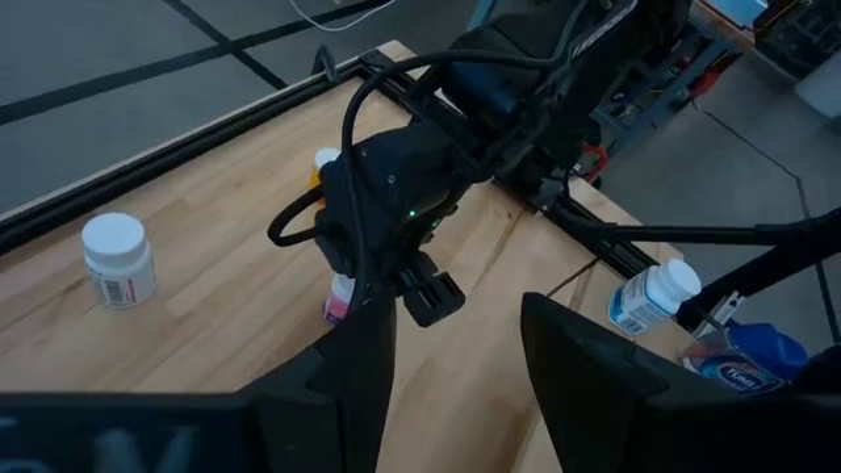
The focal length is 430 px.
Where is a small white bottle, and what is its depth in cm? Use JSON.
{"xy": [647, 300], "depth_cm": 42.7}
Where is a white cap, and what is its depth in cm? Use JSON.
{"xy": [112, 231], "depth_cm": 35.9}
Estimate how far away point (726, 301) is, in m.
0.677
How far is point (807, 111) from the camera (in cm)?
512.3
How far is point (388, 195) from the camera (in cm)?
25.7
